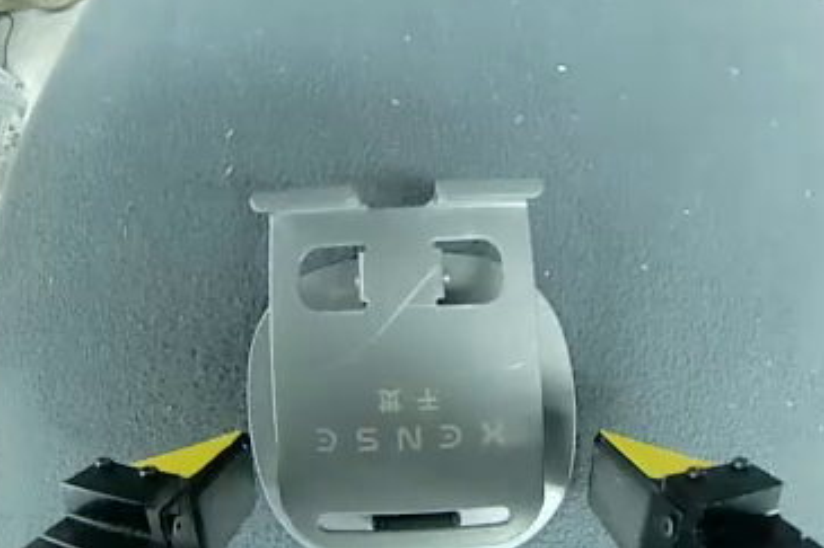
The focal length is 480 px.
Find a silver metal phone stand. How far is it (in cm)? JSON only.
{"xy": [405, 400], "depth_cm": 10.0}
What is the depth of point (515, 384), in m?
0.101
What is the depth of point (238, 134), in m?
0.128
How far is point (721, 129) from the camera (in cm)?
13.0
